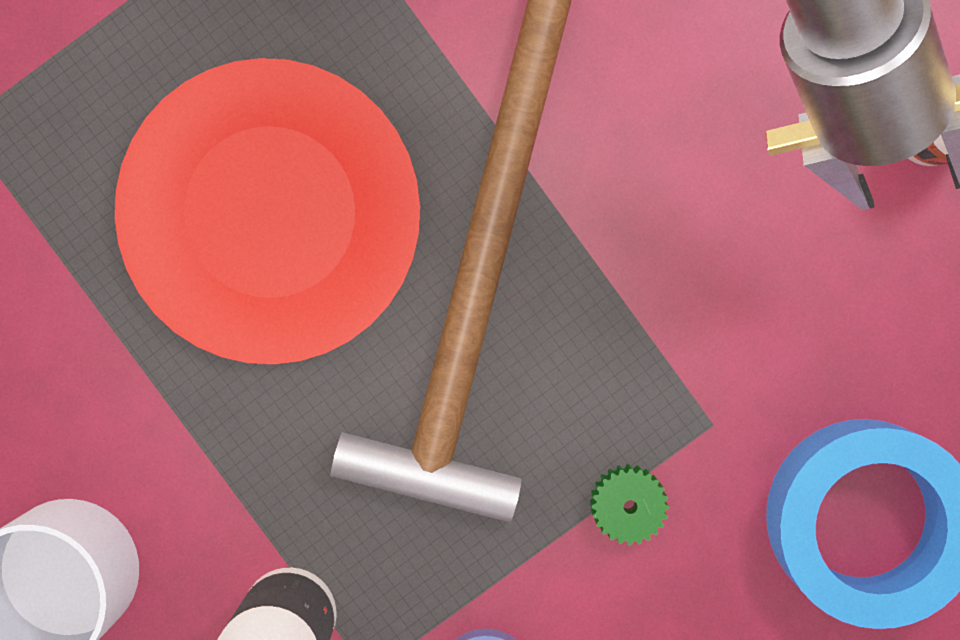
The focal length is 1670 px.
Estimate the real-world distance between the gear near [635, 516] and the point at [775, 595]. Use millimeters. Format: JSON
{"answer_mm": 103}
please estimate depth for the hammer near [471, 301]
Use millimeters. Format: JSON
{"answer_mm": 972}
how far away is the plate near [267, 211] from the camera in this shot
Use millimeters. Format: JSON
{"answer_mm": 990}
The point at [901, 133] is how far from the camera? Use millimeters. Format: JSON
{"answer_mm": 719}
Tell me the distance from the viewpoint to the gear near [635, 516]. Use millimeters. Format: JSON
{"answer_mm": 983}
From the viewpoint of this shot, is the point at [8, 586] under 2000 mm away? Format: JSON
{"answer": true}
